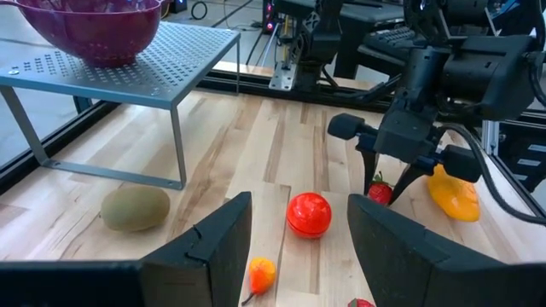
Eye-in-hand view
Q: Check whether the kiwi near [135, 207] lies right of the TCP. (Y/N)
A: N
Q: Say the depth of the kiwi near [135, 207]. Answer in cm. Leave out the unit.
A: 29.6
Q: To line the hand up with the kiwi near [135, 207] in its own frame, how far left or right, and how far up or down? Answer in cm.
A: 16.2 to the left, 9.8 down
